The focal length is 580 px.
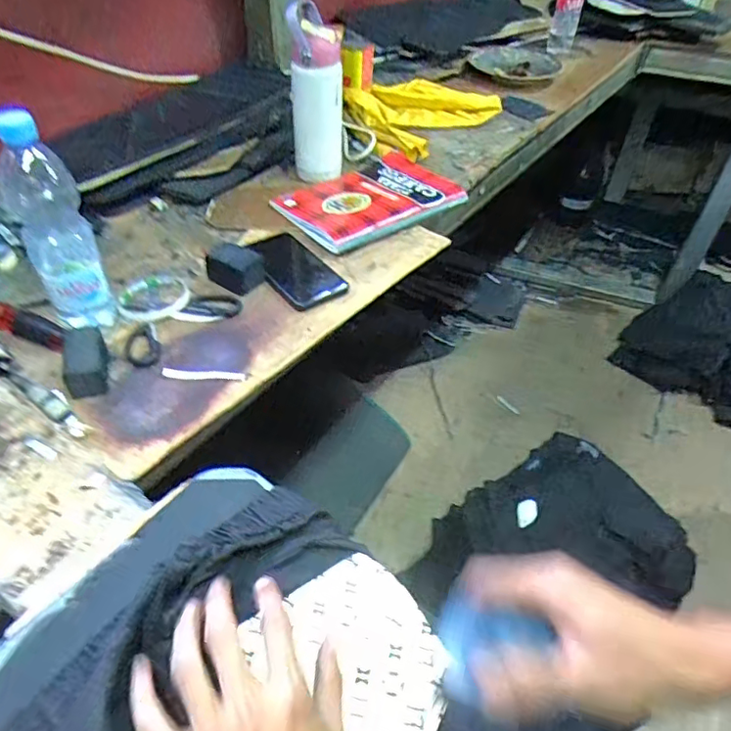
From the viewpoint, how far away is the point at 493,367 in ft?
5.652

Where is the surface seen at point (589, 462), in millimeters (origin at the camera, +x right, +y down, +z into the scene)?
(441, 191, 1132)

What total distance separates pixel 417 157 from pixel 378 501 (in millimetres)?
837

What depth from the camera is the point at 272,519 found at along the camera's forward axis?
1.527 feet

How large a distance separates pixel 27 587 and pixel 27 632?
4.2 centimetres

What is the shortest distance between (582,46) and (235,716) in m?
1.571

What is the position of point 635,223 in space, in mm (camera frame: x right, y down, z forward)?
(1003, -527, 2143)

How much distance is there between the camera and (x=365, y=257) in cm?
77.4

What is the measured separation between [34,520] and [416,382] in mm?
1239

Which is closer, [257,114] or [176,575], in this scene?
[176,575]

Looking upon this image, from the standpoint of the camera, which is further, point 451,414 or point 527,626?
point 451,414

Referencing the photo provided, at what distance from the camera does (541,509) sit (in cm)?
104.8

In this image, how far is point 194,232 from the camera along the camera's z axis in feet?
2.692

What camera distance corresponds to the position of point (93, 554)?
1.543ft

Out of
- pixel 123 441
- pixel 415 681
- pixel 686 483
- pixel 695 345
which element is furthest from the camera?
pixel 695 345

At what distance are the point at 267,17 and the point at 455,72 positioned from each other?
0.406 metres

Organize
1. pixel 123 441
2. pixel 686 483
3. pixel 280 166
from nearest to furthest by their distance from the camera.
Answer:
pixel 123 441
pixel 280 166
pixel 686 483

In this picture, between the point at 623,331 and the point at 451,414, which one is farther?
the point at 623,331

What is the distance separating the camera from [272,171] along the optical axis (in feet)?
3.009

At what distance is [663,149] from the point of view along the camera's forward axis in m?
2.002

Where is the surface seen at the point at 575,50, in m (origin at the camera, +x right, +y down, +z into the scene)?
(0.505, -0.757, 1.391)

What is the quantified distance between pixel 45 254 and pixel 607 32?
1.404m

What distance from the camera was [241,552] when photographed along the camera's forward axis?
43.9 centimetres
